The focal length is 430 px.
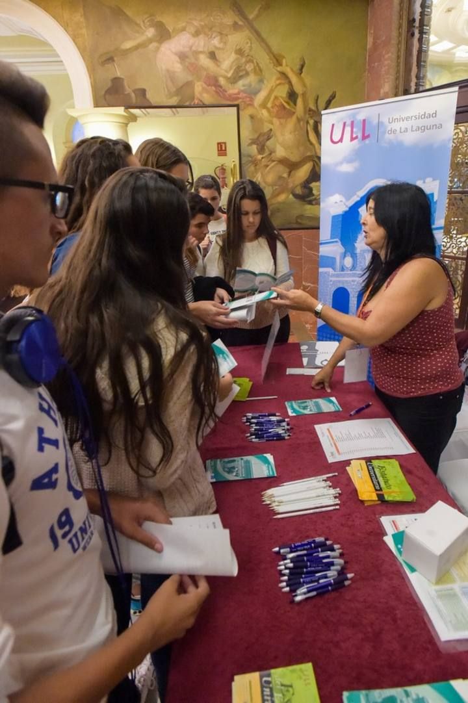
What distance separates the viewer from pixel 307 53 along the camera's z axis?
14.1ft

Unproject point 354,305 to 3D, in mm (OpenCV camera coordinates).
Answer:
(882, -340, 3178)

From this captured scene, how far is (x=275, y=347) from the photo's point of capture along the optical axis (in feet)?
7.50

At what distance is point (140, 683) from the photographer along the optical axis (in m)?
1.37

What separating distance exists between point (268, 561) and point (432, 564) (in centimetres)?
33

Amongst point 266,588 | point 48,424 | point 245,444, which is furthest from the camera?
point 245,444

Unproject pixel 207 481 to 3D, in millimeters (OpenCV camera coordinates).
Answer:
(-63, 312, 1044)

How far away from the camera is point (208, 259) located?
8.52 ft

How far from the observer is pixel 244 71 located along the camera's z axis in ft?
14.2

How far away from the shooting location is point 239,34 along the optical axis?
422 cm

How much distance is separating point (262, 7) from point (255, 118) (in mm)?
948

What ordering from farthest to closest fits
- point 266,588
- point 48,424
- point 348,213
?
point 348,213
point 266,588
point 48,424

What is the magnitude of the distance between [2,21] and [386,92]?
4.93 m

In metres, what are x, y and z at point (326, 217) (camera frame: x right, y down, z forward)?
(0.69, -1.00, 3.24)

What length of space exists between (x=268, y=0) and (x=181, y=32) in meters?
0.87

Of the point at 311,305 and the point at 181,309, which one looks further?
the point at 311,305

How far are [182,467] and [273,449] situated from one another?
0.51m

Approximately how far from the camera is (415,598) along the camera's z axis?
847 mm

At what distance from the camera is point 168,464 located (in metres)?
0.88

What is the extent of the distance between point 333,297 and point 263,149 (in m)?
2.19

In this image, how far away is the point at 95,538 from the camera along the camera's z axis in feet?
2.18

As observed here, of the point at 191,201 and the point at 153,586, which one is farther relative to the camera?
the point at 191,201

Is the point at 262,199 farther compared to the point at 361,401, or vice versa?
the point at 262,199
